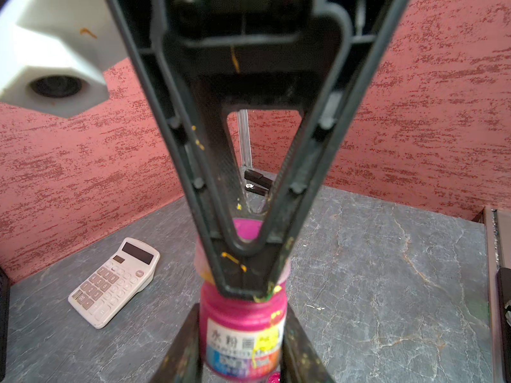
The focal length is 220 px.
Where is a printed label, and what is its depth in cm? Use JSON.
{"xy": [242, 354], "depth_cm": 6.5}
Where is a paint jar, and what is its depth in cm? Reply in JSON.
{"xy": [240, 326], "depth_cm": 6.4}
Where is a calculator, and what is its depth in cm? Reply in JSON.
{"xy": [123, 275], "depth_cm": 41.3}
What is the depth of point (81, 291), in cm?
40.2
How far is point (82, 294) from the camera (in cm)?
39.9
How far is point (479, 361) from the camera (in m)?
0.26
